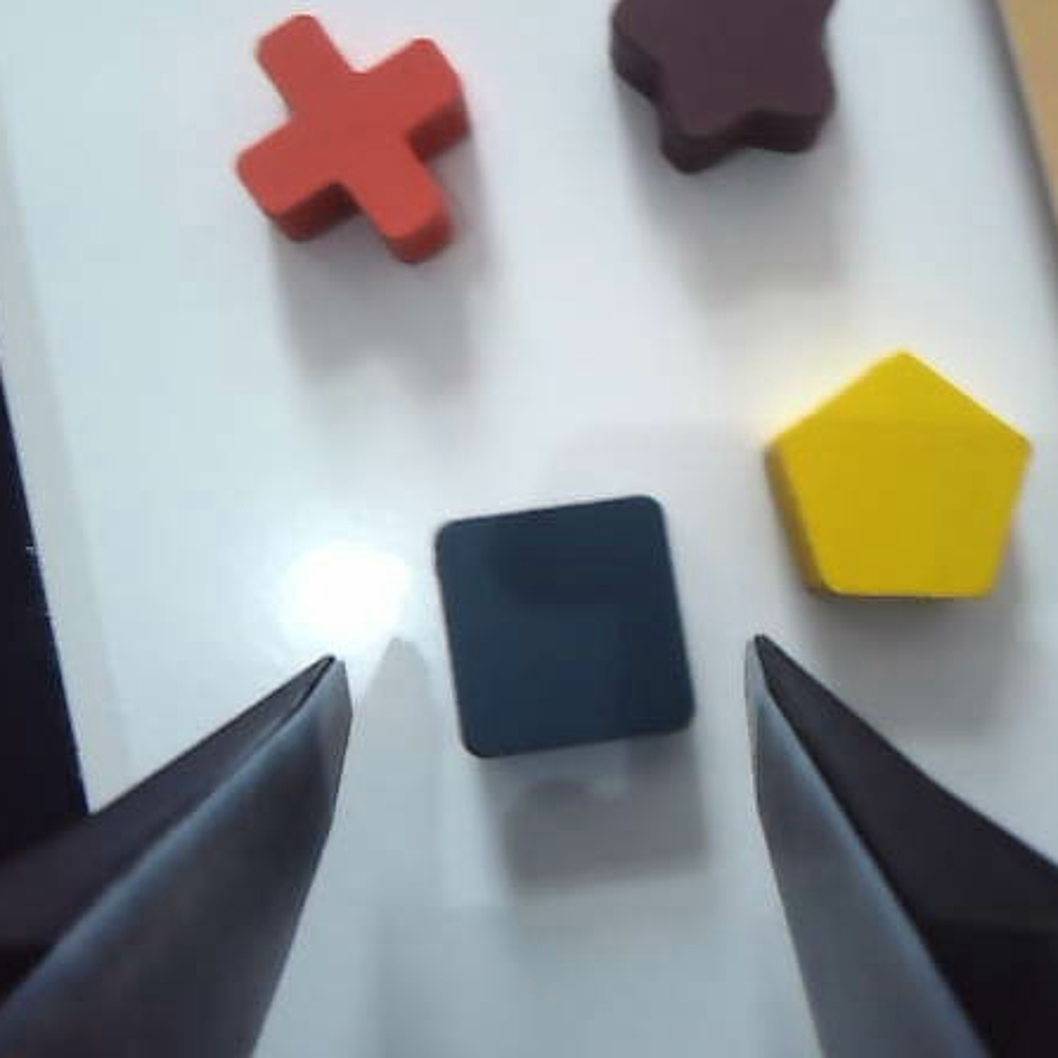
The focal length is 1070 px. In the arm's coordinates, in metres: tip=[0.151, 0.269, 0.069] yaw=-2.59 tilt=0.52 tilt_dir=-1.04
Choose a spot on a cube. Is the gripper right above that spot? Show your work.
Cube: pixel (564, 623)
Spot straight below the gripper: (543, 672)
Gap right in the image ~ 0.002 m
Gap up in the image ~ 0.007 m
Image right, in the arm's axes = (cos(yaw), sin(yaw)) = (cos(-2.59), sin(-2.59)) = (-0.852, -0.524)
Image up, in the arm's axes = (-sin(yaw), cos(yaw)) = (0.524, -0.852)
Move = gap right * image right + gap up * image up = 0.002 * (-0.852, -0.524) + 0.007 * (0.524, -0.852) = (0.002, -0.007) m
New position = tip + move = (0.151, 0.269) + (0.002, -0.007) = (0.153, 0.262) m
Length of the move = sqrt(0.002**2 + (-0.007)**2) = 0.007 m
Lined up (within 0.02 m)? 0.007 < 0.02, so yes
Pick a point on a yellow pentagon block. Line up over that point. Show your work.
Yellow pentagon block: pixel (895, 479)
Spot straight below the gripper: (543, 672)
Gap right in the image ~ 0.046 m
Gap up in the image ~ 0.029 m
Image right, in the arm's axes = (cos(yaw), sin(yaw)) = (cos(-2.59), sin(-2.59)) = (-0.852, -0.524)
Image up, in the arm's axes = (-sin(yaw), cos(yaw)) = (0.524, -0.852)
Move = gap right * image right + gap up * image up = 0.046 * (-0.852, -0.524) + 0.029 * (0.524, -0.852) = (-0.024, -0.049) m
New position = tip + move = (0.151, 0.269) + (-0.024, -0.049) = (0.127, 0.220) m
Length of the move = sqrt((-0.024)**2 + (-0.049)**2) = 0.055 m
Lined up already (within 0.02 m)? 0.055 >= 0.02, so no
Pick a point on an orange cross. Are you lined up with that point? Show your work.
Orange cross: pixel (356, 133)
Spot straight below the gripper: (543, 672)
Gap right in the image ~ -0.031 m
Gap up in the image ~ 0.072 m
Image right, in the arm's axes = (cos(yaw), sin(yaw)) = (cos(-2.59), sin(-2.59)) = (-0.852, -0.524)
Image up, in the arm's axes = (-sin(yaw), cos(yaw)) = (0.524, -0.852)
Move = gap right * image right + gap up * image up = -0.031 * (-0.852, -0.524) + 0.072 * (0.524, -0.852) = (0.064, -0.045) m
New position = tip + move = (0.151, 0.269) + (0.064, -0.045) = (0.215, 0.224) m
Length of the move = sqrt(0.064**2 + (-0.045)**2) = 0.078 m
Lined up (within 0.02 m)? 0.078 >= 0.02, so no
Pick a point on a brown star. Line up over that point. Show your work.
Brown star: pixel (730, 43)
Spot straight below the gripper: (543, 672)
Gap right in the image ~ 0.020 m
Gap up in the image ~ 0.089 m
Image right, in the arm's axes = (cos(yaw), sin(yaw)) = (cos(-2.59), sin(-2.59)) = (-0.852, -0.524)
Image up, in the arm's axes = (-sin(yaw), cos(yaw)) = (0.524, -0.852)
Move = gap right * image right + gap up * image up = 0.020 * (-0.852, -0.524) + 0.089 * (0.524, -0.852) = (0.030, -0.086) m
New position = tip + move = (0.151, 0.269) + (0.030, -0.086) = (0.181, 0.183) m
Length of the move = sqrt(0.030**2 + (-0.086)**2) = 0.091 m
Lined up already (within 0.02 m)? 0.091 >= 0.02, so no
